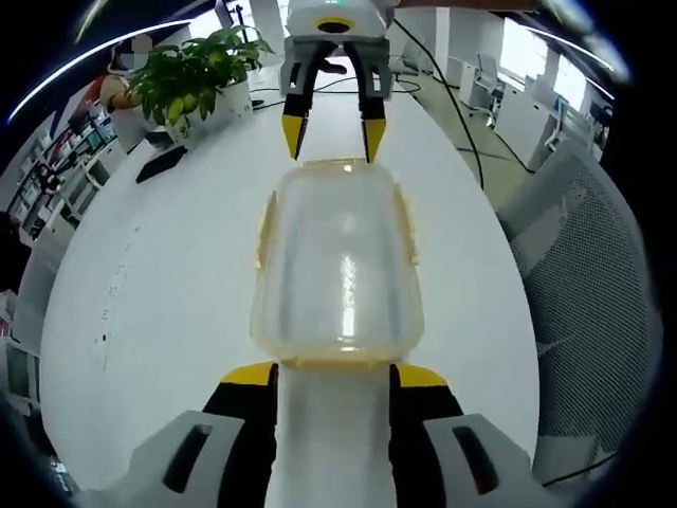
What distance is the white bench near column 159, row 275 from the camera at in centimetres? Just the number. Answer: 23.9
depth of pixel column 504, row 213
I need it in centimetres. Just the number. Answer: 24.5
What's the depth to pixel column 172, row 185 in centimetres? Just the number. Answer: 35.1
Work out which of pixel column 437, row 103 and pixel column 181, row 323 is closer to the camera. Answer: pixel column 181, row 323
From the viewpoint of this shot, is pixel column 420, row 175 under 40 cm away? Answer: yes
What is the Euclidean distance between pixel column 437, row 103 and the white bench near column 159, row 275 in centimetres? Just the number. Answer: 368.5
